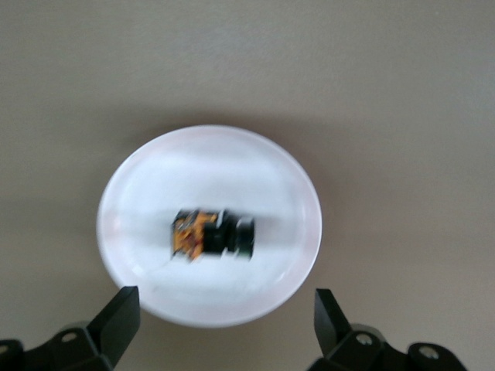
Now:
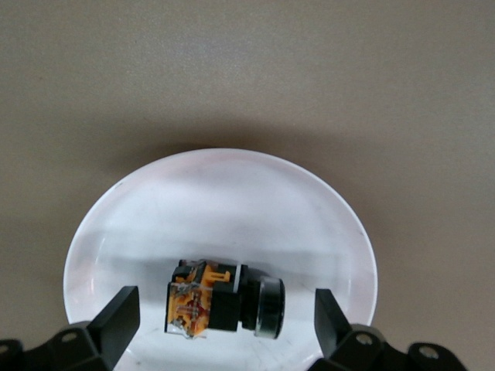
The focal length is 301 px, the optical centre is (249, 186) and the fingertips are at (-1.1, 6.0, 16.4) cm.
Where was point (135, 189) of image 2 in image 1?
[144, 159]
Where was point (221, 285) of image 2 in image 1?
[209, 224]
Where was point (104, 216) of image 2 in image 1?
[122, 181]
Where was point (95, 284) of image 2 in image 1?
[120, 231]
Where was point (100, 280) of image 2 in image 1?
[123, 228]
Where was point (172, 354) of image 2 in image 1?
[178, 281]
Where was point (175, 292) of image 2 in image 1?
[177, 230]
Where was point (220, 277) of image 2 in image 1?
[208, 218]
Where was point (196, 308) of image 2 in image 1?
[192, 240]
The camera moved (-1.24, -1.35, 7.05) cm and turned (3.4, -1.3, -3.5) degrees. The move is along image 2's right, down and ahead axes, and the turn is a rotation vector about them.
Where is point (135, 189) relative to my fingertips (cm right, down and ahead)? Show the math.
Same point in image 1: (144, 159)
Lens distortion: small
With the camera's turn undone = (144, 159) rotated by (-3.4, 1.3, 3.5) degrees = (153, 171)
Shift in x = 153 - 135 = 18 px
Pixels from centre = 153 - 249 = -96 px
Depth = (focal length × move right - pixels from centre × move ahead) / shift = (301 × (-1.24) - (-96) × 7.05) / 18 = (-373.24 - (-676.8)) / 18 = 303.56 / 18 = 16.9 cm
Right of the camera = (x - centre x) × depth / focal length = (135 - 249) × 16.9 / 301 = -6.4 cm
Down from the camera = (y - centre y) × depth / focal length = (189 - 186) × 16.9 / 301 = 0.2 cm
Offset = (right, down, depth) - fingertips = (-6.4, 0.2, 16.9) - (-1.1, 6.0, 16.4) = (-5.3, -5.8, 0.5) cm
Between the fingers? no
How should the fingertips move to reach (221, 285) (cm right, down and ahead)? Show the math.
Same point in image 1: (209, 224)
Lens distortion: small
With the camera's turn undone = (209, 224) rotated by (-3.4, 1.3, 3.5) degrees = (213, 240)
Shift in y = 240 - 285 = -45 px
Pixels from centre = 240 - 186 = 54 px
Depth = (focal length × move down - pixels from centre × move ahead) / shift = (301 × (-1.35) - 54 × 7.05) / (-45) = (-406.35 - 380.7) / (-45) = -787.05 / (-45) = 17.5 cm
Right of the camera = (x - centre x) × depth / focal length = (221 - 249) × 17.5 / 301 = -1.6 cm
Down from the camera = (y - centre y) × depth / focal length = (285 - 186) × 17.5 / 301 = 5.8 cm
Offset = (right, down, depth) - fingertips = (-1.6, 5.8, 17.5) - (-1.1, 6.0, 16.4) = (-0.5, -0.2, 1.1) cm
Between the fingers? maybe
